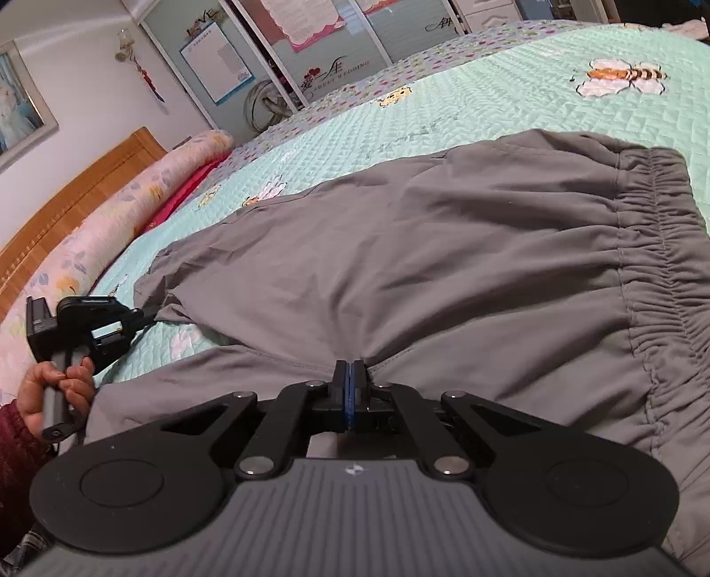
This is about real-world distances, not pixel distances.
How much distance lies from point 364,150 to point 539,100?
0.753 feet

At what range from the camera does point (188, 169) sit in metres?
1.390

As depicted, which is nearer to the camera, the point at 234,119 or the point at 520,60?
the point at 520,60

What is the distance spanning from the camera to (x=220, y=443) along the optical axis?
0.062 m

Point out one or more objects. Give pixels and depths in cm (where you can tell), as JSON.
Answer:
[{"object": "wooden headboard", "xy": [80, 195]}, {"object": "rolled floral bolster", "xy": [111, 221], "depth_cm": 100.5}, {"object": "dark red sleeve", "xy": [17, 444]}, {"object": "mint-green quilted bedspread", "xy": [510, 84], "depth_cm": 35.2}]

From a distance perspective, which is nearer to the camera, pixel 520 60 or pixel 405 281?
pixel 405 281

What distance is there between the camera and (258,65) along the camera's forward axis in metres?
1.987

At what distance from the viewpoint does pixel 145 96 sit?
69.12 inches

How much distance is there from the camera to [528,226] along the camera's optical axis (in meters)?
0.151

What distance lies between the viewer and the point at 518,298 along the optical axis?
0.136 m

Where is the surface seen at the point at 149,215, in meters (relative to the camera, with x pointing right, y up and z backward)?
(-0.896, 0.333, -1.188)

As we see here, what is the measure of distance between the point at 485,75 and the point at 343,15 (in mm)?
1980

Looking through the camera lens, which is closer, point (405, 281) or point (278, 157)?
point (405, 281)

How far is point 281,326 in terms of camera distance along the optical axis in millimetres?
186

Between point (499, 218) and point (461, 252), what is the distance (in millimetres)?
29

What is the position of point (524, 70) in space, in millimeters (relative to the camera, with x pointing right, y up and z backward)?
(256, 342, -376)

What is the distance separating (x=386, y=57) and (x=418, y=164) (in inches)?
87.34

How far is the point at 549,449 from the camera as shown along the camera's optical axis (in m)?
0.055
